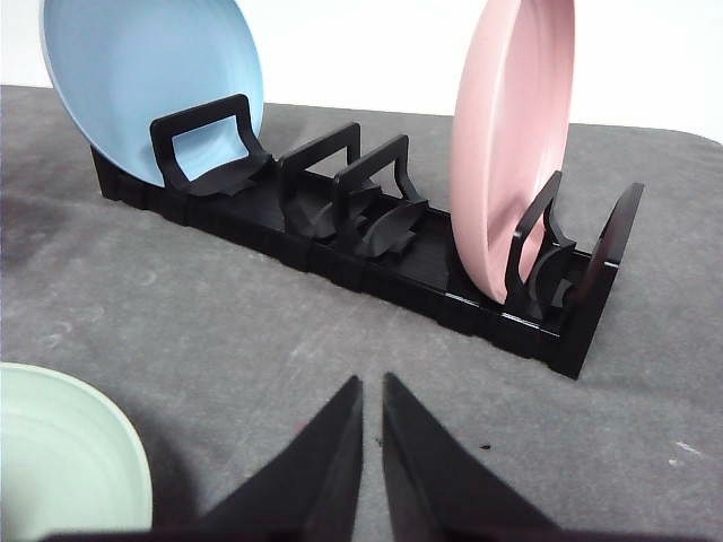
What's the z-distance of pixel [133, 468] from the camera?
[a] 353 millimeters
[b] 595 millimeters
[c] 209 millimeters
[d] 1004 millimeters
c

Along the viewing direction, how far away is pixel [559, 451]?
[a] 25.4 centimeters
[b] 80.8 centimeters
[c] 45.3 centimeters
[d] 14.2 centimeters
a

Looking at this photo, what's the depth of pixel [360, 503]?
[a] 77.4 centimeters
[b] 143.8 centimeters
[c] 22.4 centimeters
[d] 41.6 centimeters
c

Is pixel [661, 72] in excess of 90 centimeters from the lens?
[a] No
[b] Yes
a

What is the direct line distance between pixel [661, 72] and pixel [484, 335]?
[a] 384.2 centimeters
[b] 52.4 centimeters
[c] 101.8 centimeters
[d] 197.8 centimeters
b

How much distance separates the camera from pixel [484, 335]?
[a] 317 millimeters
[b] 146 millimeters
a

